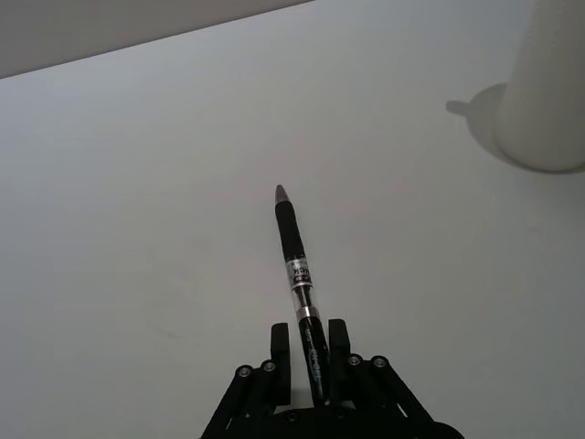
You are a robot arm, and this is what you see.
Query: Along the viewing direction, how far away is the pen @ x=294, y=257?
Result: 7.8 in.
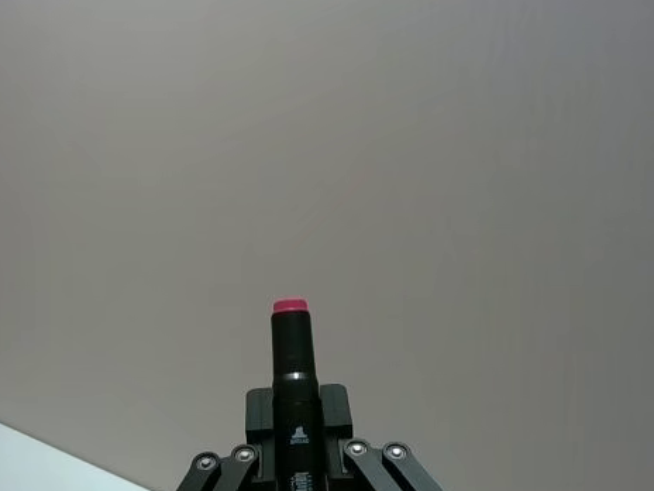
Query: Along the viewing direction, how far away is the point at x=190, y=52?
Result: 17.9 in.
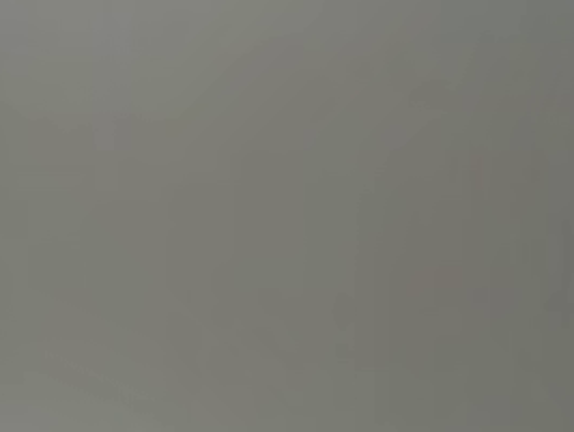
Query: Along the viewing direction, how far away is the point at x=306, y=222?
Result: 18.9 in.
